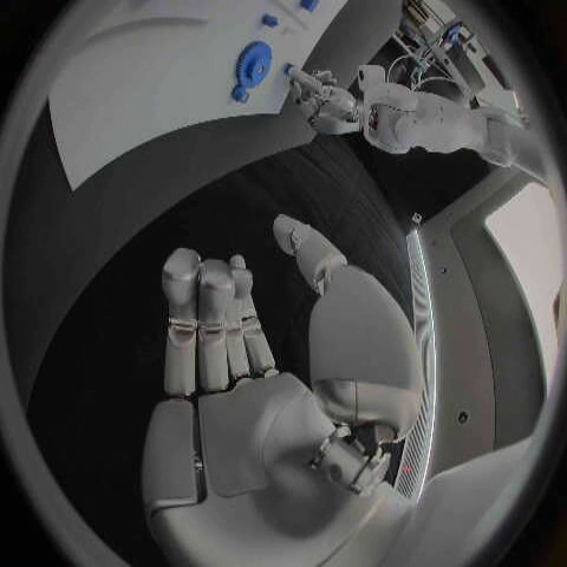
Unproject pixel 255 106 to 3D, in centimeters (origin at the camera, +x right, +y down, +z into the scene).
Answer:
(-4.4, -26.7, 22.9)

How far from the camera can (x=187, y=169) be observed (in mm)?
224

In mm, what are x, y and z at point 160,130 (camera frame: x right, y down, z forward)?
(-143, -147, 125)

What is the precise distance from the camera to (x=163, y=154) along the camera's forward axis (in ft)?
0.521

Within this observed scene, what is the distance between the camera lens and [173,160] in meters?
0.182

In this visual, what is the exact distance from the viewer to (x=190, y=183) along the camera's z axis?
260 millimetres

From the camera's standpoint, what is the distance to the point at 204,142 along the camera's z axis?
0.212 m

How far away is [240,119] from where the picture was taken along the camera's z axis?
0.235 m

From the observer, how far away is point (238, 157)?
33.5 cm

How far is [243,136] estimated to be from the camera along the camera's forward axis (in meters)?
0.287

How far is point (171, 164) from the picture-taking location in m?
0.186
